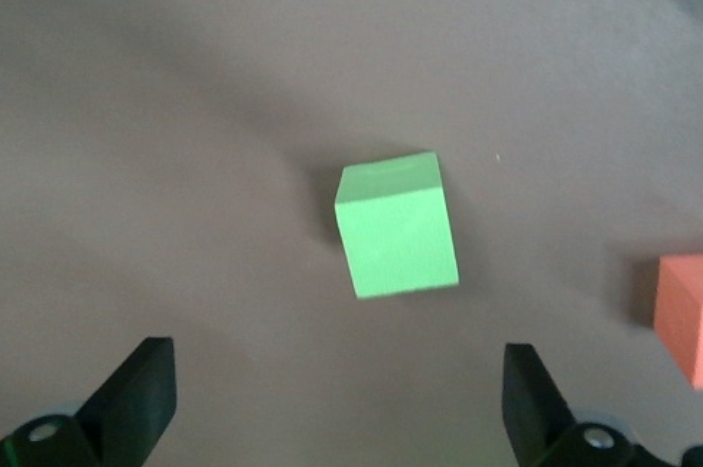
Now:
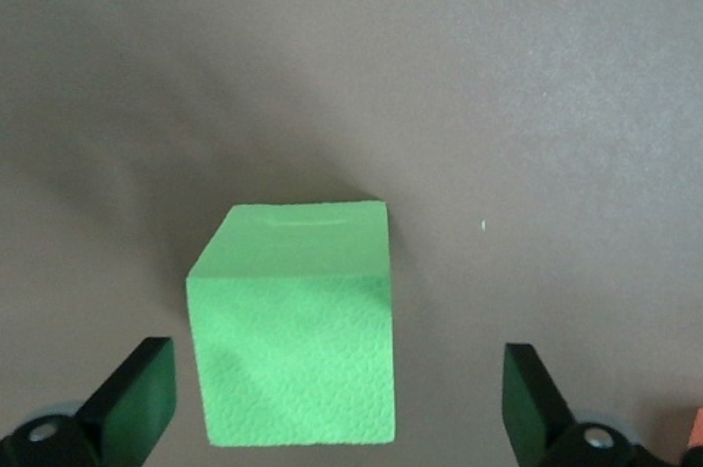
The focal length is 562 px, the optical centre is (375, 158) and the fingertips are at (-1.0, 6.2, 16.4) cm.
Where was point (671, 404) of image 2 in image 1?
[641, 255]
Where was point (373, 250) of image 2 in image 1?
[431, 178]
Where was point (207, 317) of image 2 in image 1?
[347, 223]
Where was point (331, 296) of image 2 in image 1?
[411, 204]
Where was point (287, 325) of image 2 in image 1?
[390, 223]
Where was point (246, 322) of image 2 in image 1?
[368, 223]
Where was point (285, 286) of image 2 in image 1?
[385, 202]
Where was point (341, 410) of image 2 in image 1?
[426, 267]
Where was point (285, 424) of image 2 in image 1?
[396, 279]
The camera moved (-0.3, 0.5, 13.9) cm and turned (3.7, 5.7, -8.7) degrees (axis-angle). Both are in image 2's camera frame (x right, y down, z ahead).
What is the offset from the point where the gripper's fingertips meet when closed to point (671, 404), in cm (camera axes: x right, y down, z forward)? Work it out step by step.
Same point in image 1: (641, 255)
Lens distortion: small
With the camera's turn undone = (641, 255) rotated by (-3.7, -5.7, 8.7) degrees = (559, 322)
Disparity in x = 559 − 671 = -112 px
Pixels from centre = 559 − 375 = 184 px
Depth = (focal length × move right − pixels from centre × move ahead) / disparity = (562 × (-0.3) − 184 × 13.9) / (-112) = (-168.6 − 2557.6) / (-112) = -2726.2 / (-112) = 24.3 cm
Right of the camera ≈ 12.9 cm
Down from the camera ≈ 10.8 cm
From the fingertips = (right, down, depth) − fingertips = (12.9, 10.8, 24.3) − (-1.0, 6.2, 16.4) = (13.9, 4.6, 7.9) cm
Would closing now pinch that exact spot? no
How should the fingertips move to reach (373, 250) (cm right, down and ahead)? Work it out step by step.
Same point in image 1: (431, 178)
Lens distortion: small
With the camera's turn undone = (431, 178) rotated by (-3.7, -5.7, 8.7) degrees = (369, 218)
Disparity in y = 218 − 250 = -32 px
Pixels from centre = 218 − 158 = 60 px
Depth = (focal length × move down − pixels from centre × move ahead) / disparity = (562 × 0.5 − 60 × 13.9) / (-32) = (281 − 834) / (-32) = -553 / (-32) = 17.3 cm
Right of the camera = (x − centre x) × depth / focal length = (373 − 375) × 17.3 / 562 = -0.1 cm
Down from the camera = (y − centre y) × depth / focal length = (250 − 158) × 17.3 / 562 = 2.8 cm
From the fingertips = (right, down, depth) − fingertips = (-0.1, 2.8, 17.3) − (-1.0, 6.2, 16.4) = (0.9, -3.4, 0.9) cm
Would closing now pinch that exact spot? no
